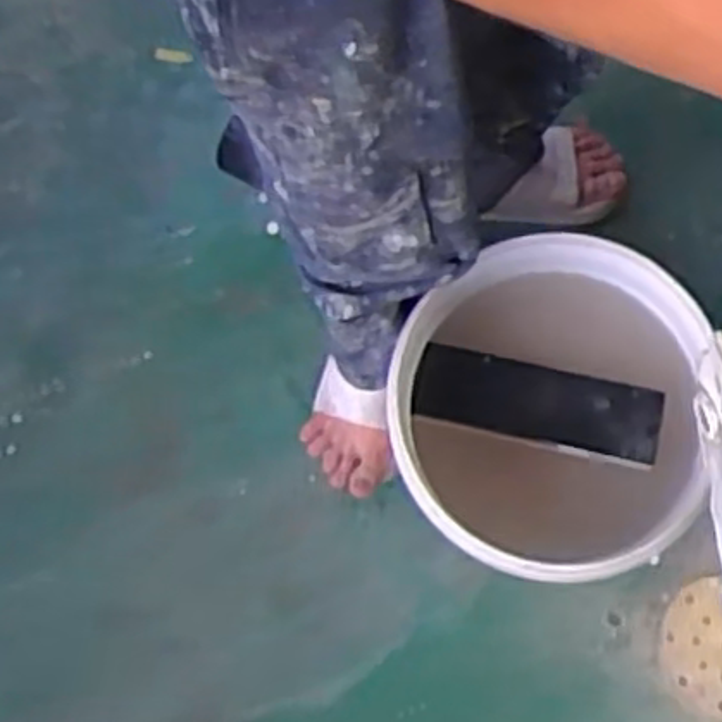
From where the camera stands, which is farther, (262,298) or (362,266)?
(262,298)

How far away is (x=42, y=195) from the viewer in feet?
4.519

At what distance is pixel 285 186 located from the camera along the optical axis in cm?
74.8

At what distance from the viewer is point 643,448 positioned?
3.245ft

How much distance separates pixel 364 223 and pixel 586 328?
0.423 meters

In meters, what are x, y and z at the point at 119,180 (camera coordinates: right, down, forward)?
(-0.299, -0.226, 1.389)

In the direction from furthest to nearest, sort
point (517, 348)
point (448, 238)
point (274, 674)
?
point (274, 674) > point (517, 348) > point (448, 238)

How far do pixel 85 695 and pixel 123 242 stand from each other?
503 mm

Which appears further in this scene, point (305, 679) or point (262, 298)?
point (262, 298)

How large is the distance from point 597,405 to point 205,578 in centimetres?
48.1

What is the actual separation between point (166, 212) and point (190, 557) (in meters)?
0.415

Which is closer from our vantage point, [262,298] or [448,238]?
[448,238]

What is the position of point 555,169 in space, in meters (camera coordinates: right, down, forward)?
(0.223, -0.219, 1.257)

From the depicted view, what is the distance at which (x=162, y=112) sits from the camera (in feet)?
4.535

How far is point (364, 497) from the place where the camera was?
123.7cm

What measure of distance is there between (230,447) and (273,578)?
0.494 ft

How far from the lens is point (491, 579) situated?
1.244 metres

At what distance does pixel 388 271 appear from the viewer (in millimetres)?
872

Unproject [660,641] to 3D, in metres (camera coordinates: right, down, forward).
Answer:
(0.321, 0.298, 1.214)

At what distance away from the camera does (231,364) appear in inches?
51.45

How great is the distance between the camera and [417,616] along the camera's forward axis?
122.8 centimetres

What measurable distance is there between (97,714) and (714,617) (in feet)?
2.125

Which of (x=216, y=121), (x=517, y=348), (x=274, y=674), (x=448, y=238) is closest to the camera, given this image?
(x=448, y=238)
